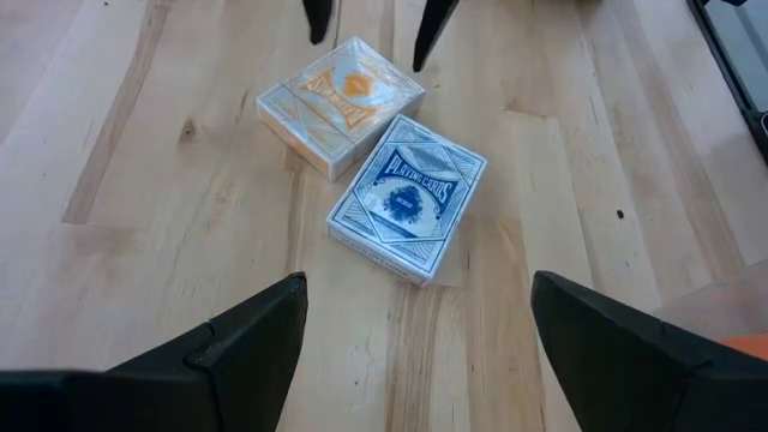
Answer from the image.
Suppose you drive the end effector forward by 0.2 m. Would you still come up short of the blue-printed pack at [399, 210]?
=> no
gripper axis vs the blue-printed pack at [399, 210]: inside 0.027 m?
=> yes
